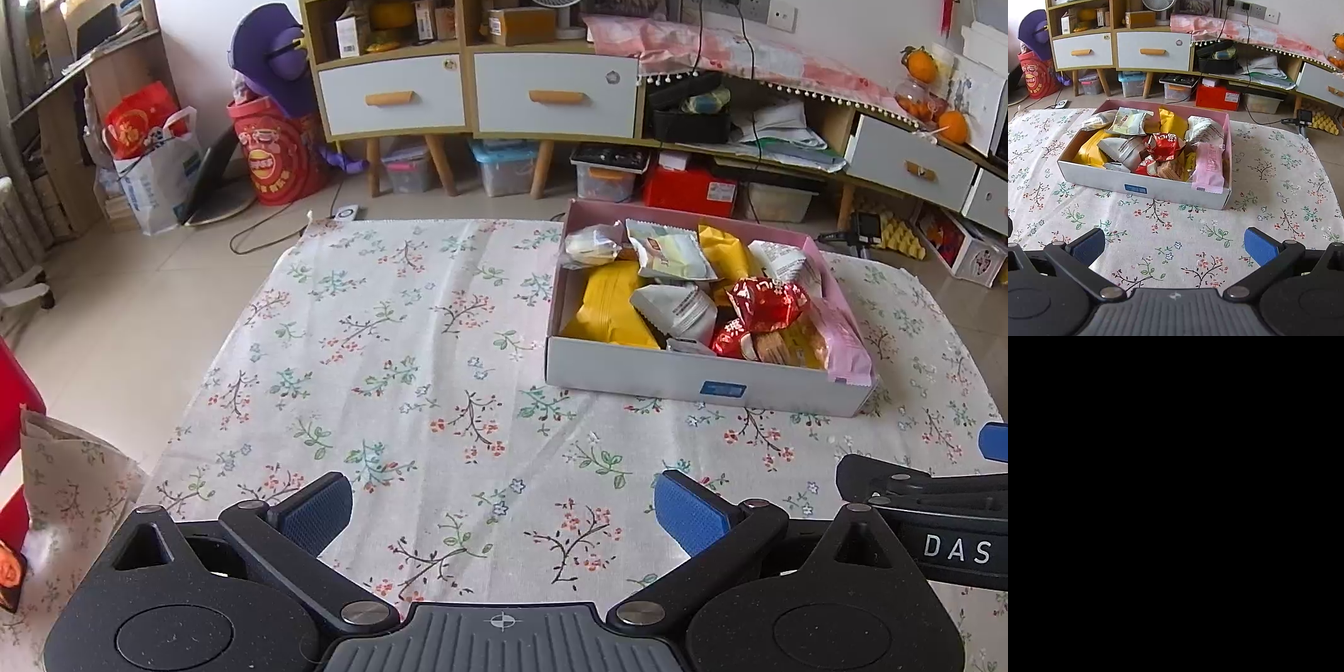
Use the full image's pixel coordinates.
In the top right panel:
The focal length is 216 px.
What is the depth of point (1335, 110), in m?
1.157
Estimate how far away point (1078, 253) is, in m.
0.093
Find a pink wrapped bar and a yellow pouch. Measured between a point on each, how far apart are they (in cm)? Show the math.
Pink wrapped bar: at (1209, 168), depth ≈ 27.1 cm
Yellow pouch: at (1092, 153), depth ≈ 30.4 cm
Gap in the image plane ≈ 16.9 cm
Depth gap = 30.4 - 27.1 = 3.3 cm
Straight-line distance = √(gap in the image plane² + depth gap²) = √(16.9² + 3.3²) = 17.2 cm
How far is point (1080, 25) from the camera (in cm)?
87.2
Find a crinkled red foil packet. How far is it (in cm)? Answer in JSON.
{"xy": [1164, 146], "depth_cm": 28.7}
